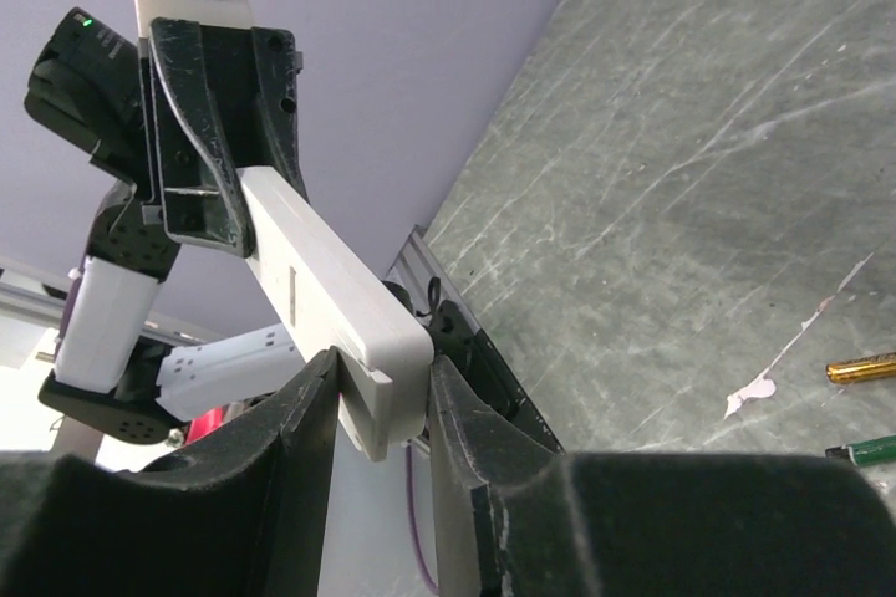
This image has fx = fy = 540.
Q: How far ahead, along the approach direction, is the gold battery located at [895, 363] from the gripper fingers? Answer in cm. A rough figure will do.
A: 6 cm more.
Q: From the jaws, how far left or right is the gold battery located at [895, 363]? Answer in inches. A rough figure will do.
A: Estimate: 9 in to the right.
